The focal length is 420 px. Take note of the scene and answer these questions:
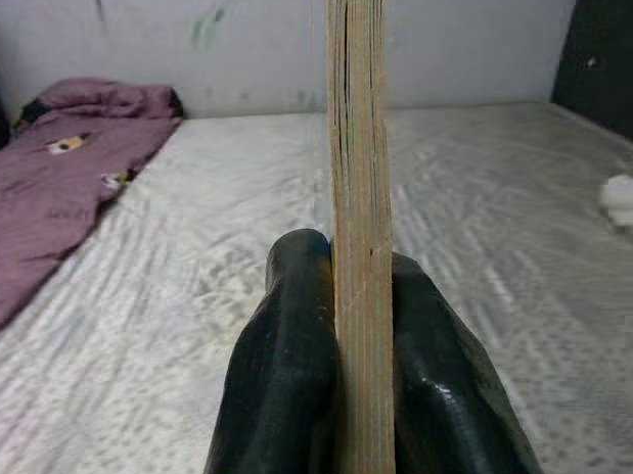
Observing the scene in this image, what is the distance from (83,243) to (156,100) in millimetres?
632

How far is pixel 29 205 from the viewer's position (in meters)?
0.857

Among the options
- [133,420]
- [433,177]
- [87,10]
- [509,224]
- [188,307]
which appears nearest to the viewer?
[133,420]

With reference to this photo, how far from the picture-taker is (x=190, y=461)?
0.423m

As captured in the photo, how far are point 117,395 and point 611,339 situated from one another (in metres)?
0.620

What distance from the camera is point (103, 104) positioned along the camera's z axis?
1.269 m

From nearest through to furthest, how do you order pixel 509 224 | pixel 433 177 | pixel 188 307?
1. pixel 188 307
2. pixel 509 224
3. pixel 433 177

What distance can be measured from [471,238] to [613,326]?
0.246 meters

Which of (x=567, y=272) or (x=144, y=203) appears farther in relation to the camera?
(x=144, y=203)

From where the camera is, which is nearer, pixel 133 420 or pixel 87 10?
pixel 133 420

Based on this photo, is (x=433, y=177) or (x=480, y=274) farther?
(x=433, y=177)

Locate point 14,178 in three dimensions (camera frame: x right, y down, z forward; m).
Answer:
(-0.705, -0.138, 0.966)

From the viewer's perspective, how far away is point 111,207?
2.870 feet

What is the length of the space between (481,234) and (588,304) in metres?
0.207

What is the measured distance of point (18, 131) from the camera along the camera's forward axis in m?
1.280

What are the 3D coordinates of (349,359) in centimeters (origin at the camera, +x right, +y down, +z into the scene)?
(0.5, 1.9, 6.4)

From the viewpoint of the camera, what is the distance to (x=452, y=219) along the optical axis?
0.790 m

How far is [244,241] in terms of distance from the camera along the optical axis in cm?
75.1

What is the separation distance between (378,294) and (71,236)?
0.842 meters

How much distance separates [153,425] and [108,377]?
3.98 inches

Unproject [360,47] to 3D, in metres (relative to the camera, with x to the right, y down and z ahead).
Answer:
(0.008, -0.034, 0.074)

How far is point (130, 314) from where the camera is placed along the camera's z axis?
606 millimetres

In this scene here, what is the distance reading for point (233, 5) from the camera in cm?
122.1
